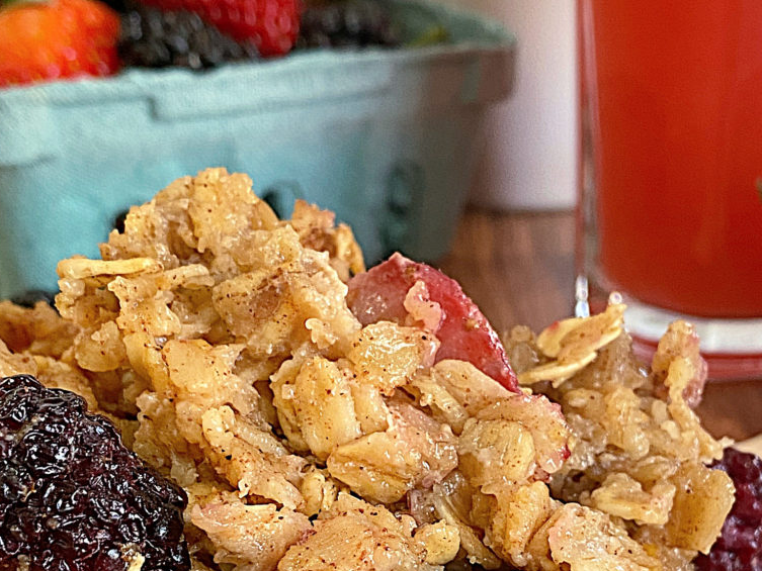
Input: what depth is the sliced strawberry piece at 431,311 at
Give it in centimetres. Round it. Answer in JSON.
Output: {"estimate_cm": 18}
